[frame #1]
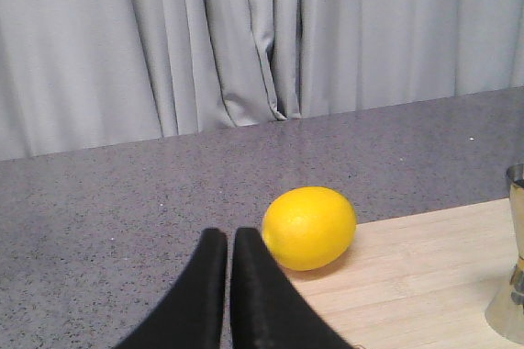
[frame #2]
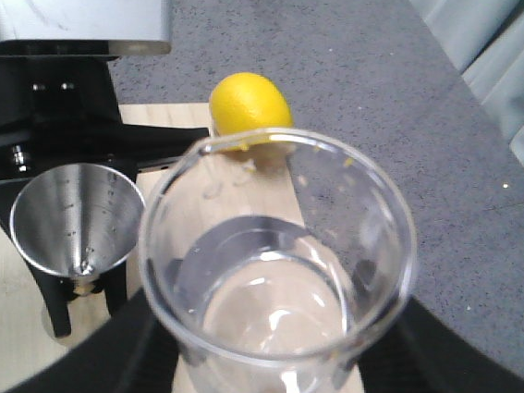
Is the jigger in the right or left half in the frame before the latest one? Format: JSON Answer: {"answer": "right"}
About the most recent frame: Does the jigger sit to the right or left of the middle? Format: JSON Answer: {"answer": "left"}
